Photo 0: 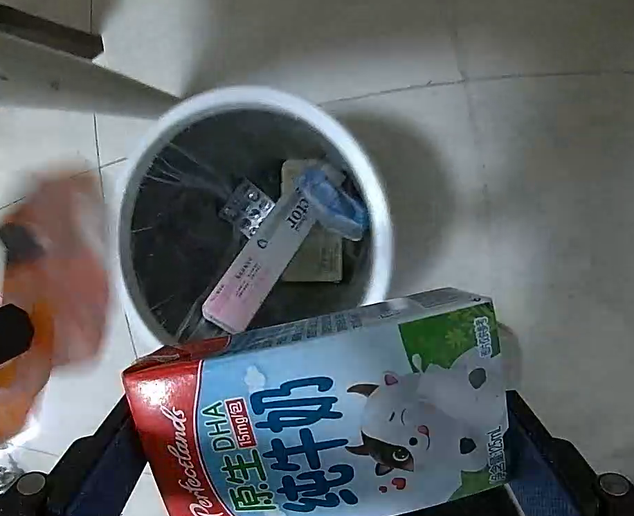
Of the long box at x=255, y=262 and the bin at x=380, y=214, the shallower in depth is the bin.
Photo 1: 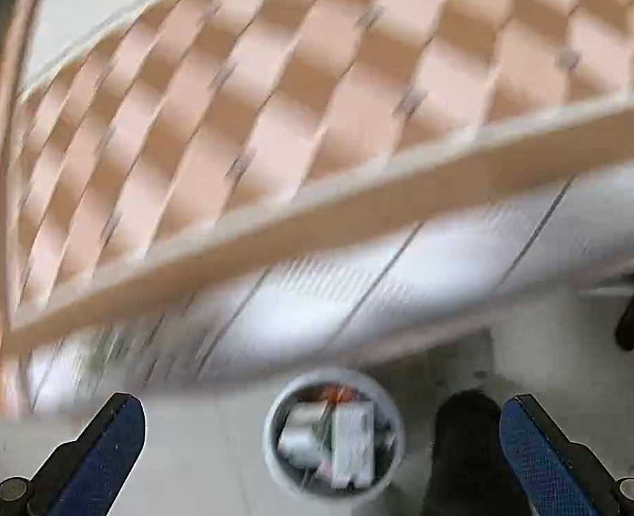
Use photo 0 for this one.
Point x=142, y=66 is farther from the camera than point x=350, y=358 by 52.5 centimetres.
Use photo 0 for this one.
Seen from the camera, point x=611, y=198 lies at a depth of 48.3 centimetres.
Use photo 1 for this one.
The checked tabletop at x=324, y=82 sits 27.6 centimetres from the camera.
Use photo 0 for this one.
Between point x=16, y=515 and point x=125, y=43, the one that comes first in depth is point x=16, y=515.
